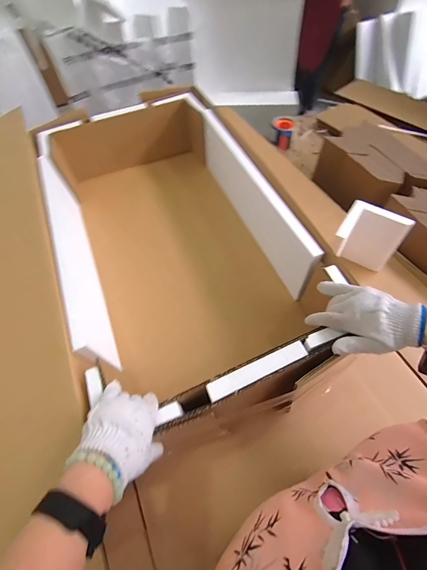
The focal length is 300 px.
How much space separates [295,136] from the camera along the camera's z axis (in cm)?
120.9

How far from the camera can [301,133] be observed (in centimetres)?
124.9

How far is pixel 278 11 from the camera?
1.522 metres

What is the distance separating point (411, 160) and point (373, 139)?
132 mm

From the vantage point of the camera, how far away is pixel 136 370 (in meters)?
0.601

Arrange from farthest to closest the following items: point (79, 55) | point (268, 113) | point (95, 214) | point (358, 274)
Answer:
point (268, 113) > point (79, 55) > point (95, 214) > point (358, 274)

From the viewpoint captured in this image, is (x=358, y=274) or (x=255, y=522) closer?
(x=255, y=522)

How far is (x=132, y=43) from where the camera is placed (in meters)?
1.333

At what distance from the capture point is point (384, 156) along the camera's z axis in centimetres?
90.1

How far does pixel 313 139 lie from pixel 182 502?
4.131 feet

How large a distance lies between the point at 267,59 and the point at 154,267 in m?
1.686

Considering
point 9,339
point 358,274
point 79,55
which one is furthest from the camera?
point 79,55

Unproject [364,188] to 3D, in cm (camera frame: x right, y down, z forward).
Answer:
(42.2, -27.0, 83.4)

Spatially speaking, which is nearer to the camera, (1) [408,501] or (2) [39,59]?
(1) [408,501]

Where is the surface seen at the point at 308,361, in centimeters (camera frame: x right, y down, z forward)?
(14.3, 11.6, 45.0)

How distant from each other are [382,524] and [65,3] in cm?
180.9

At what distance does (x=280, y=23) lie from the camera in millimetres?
1567

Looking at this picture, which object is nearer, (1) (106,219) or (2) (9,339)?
(2) (9,339)

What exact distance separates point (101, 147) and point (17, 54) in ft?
2.610

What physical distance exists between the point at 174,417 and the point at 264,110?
198.0 centimetres

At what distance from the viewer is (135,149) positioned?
92.7cm

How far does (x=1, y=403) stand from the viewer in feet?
2.080

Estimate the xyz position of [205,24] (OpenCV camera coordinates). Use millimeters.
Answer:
(-44, -1455, 1665)
